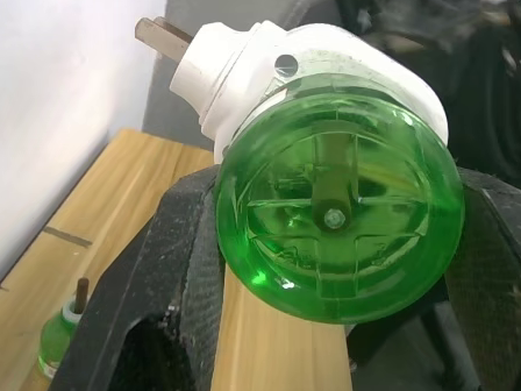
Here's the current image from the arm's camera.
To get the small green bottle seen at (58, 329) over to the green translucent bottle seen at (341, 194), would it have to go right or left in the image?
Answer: Right
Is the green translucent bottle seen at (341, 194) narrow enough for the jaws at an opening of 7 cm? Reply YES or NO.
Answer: YES
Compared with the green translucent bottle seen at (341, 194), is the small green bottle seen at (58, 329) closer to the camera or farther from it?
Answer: Farther
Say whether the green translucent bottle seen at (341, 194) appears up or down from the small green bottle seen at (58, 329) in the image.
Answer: Up
